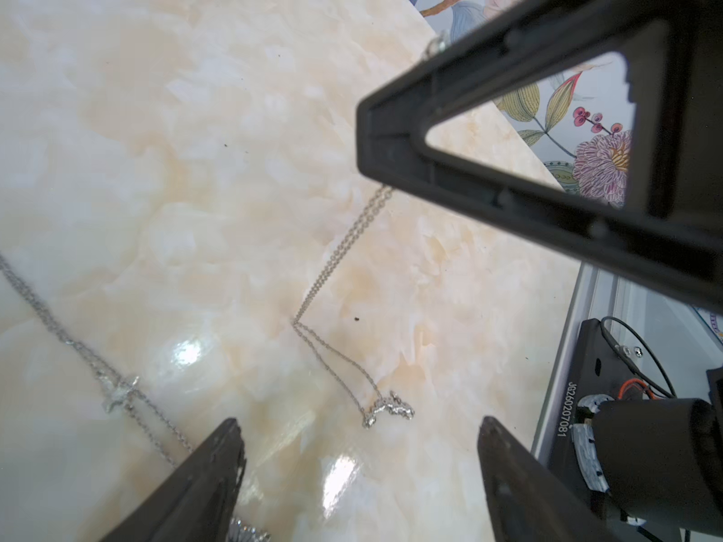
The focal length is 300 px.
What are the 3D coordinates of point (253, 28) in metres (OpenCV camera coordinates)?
(-0.075, -0.157, 0.207)

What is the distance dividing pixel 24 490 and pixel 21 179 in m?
0.105

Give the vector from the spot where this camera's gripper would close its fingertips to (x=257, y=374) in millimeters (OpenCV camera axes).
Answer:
(-46, -5, 40)

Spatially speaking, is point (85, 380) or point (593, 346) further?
point (593, 346)

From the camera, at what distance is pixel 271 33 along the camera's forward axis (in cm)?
21.4

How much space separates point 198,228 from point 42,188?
5.7cm

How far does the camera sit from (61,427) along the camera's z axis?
0.339ft

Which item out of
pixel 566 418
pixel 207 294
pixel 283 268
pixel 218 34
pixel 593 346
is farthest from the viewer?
pixel 593 346

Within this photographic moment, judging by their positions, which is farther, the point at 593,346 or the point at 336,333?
the point at 593,346

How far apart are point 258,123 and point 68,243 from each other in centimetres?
11.0

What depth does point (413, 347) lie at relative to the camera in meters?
0.180

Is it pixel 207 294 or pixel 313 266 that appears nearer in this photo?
pixel 207 294

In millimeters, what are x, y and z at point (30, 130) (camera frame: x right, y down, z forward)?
(-139, -55, 126)

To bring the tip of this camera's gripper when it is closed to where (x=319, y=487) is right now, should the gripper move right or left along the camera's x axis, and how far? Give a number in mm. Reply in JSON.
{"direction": "left", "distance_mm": 18}

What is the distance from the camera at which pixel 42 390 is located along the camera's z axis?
10.4 cm

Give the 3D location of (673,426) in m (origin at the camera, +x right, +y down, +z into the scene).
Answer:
(0.173, 0.081, 0.170)

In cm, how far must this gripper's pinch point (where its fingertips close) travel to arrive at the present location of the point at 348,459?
5.7

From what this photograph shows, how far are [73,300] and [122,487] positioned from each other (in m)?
0.066

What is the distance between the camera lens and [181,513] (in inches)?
2.59

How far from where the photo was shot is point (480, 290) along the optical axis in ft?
0.736

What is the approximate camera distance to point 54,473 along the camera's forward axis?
9.9cm

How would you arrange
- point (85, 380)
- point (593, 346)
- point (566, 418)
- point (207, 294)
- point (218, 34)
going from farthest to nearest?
point (593, 346), point (566, 418), point (218, 34), point (207, 294), point (85, 380)

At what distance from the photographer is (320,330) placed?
6.18 inches

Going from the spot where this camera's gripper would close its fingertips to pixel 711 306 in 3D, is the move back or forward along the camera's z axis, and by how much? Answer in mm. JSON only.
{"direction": "back", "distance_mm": 48}

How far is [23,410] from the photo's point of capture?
3.95 inches

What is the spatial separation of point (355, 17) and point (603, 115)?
310mm

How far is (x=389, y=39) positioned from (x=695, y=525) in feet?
1.249
